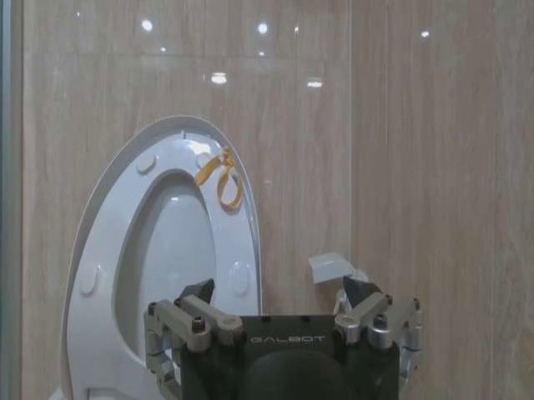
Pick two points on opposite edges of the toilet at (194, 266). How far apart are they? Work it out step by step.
Actual span ≈ 38.7 cm
Endpoints: (73, 250), (261, 276)
Apparent span = √((261 - 73)² + (276 - 250)²) = 190 px
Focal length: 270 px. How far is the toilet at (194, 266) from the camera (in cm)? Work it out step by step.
Distance = focal length × actual span / apparent span = 270 × 38.7 / 190 = 55.0 cm
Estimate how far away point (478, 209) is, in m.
0.340
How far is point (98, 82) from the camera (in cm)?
85.7
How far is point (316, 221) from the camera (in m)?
0.844
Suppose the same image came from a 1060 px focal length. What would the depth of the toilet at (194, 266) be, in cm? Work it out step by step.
Distance = focal length × actual span / apparent span = 1060 × 38.7 / 190 = 215.9 cm
